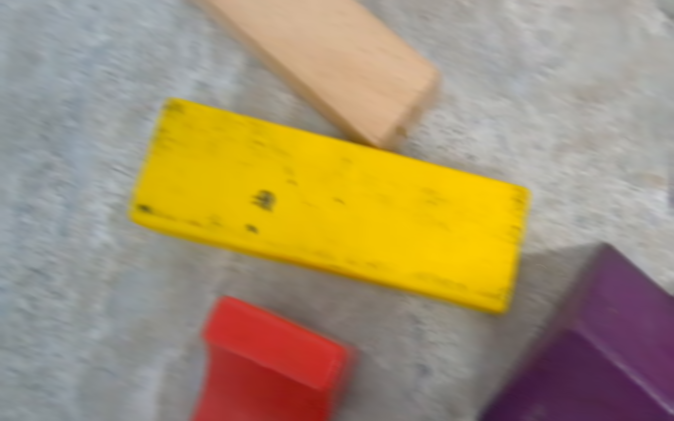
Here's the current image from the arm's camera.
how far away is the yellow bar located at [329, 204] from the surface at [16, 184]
The distance of the surface at [16, 184] from the yellow bar located at [329, 204] is about 8.3cm.

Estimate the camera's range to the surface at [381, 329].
Measured from the camera, the surface at [381, 329] is 13.4cm away.

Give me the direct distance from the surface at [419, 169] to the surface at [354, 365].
In the real scene, the surface at [419, 169] and the surface at [354, 365] are separated by 4.8cm, point to point.

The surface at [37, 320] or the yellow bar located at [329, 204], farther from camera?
Between the surface at [37, 320] and the yellow bar located at [329, 204], the more distant from the lens is the surface at [37, 320].

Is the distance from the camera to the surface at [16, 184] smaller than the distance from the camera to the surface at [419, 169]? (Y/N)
N

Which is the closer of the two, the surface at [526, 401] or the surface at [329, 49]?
Of the surface at [526, 401] and the surface at [329, 49], the shallower in depth is the surface at [526, 401].

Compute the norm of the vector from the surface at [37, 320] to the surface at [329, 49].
The direct distance between the surface at [37, 320] and the surface at [329, 49] works out to 9.5cm.

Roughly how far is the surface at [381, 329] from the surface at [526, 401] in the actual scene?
The direct distance between the surface at [381, 329] and the surface at [526, 401] works out to 4.0cm.

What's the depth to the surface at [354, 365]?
The depth of the surface at [354, 365] is 13.0cm.

